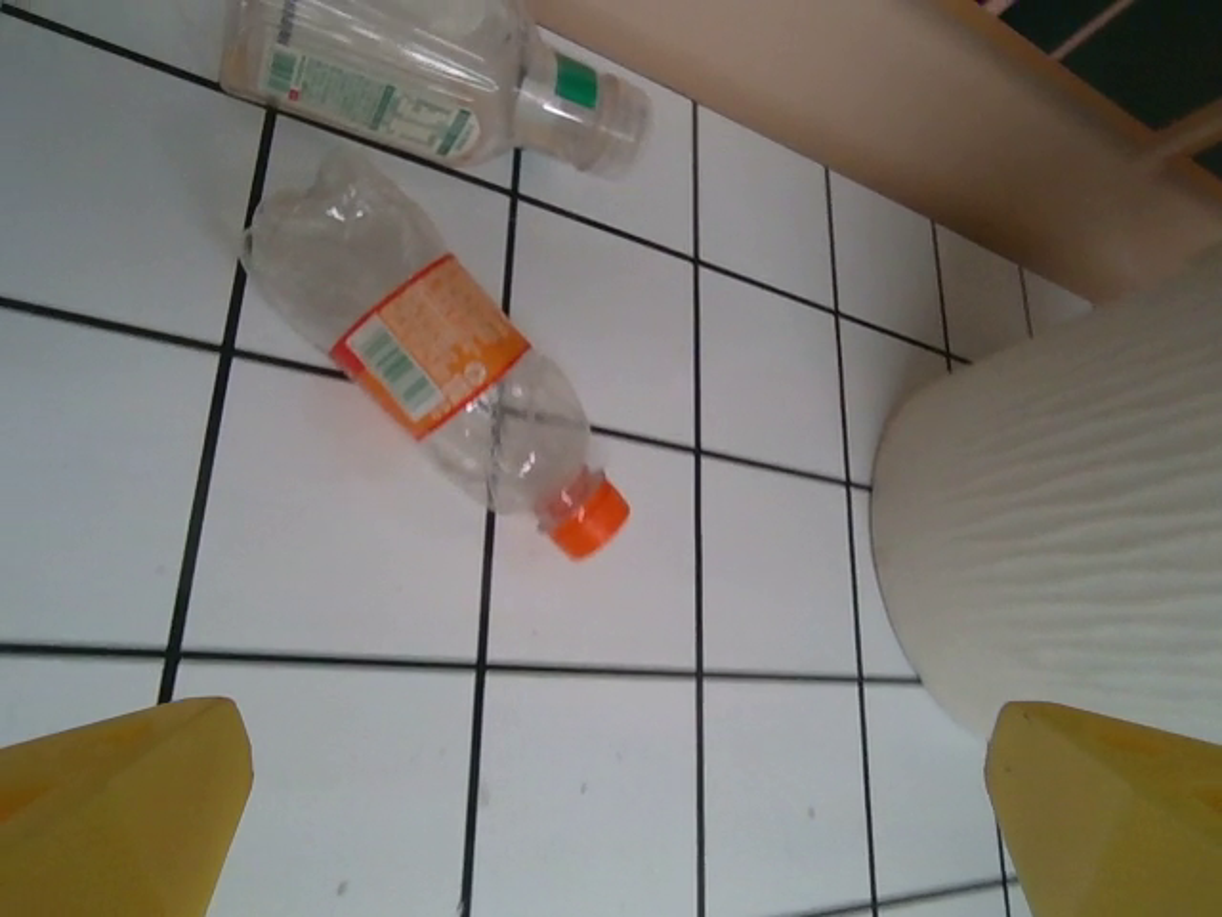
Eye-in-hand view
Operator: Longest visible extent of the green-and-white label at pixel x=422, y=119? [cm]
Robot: approximately 7.7 centimetres
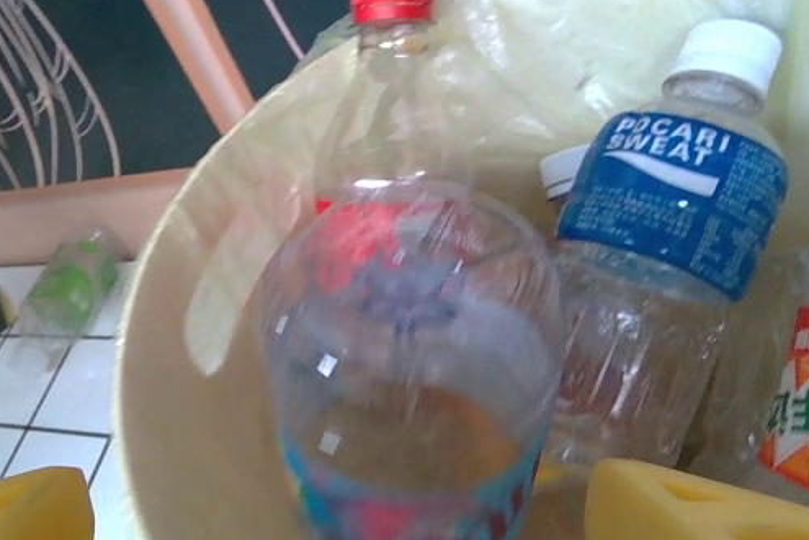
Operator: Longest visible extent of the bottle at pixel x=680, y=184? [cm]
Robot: approximately 16.0 centimetres
